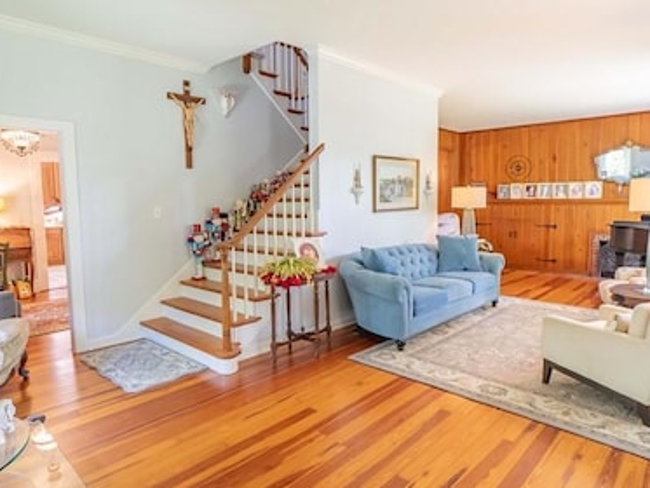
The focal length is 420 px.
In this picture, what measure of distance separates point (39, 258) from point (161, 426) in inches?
216

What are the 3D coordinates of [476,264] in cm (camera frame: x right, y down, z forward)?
(187, 24, 509)

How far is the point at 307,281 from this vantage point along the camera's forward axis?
146 inches

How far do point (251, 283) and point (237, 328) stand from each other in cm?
57

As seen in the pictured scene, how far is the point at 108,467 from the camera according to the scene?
2.33m

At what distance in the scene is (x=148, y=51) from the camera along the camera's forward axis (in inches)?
162

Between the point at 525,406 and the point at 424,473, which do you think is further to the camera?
the point at 525,406

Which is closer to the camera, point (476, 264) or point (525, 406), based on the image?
point (525, 406)

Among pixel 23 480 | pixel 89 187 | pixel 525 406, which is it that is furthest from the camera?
pixel 89 187

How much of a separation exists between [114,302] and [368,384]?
2667 millimetres

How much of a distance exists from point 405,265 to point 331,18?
259 cm

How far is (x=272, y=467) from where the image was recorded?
228 cm

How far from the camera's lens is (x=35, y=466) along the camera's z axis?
2.05m

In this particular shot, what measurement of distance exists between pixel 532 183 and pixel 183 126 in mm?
6466

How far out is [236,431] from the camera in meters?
2.65

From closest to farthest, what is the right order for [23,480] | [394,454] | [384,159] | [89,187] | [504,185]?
[23,480] → [394,454] → [89,187] → [384,159] → [504,185]

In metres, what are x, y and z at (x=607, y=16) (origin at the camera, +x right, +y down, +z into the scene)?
(2.27, -1.83, 3.23)

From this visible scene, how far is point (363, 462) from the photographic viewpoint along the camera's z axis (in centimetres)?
231

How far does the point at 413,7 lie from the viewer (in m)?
3.11

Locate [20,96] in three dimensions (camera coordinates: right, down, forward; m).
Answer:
(-2.53, -1.23, 3.50)

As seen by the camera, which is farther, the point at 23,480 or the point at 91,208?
the point at 91,208

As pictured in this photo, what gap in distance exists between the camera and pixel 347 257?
4.51 metres

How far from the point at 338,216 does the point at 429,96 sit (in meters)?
2.37
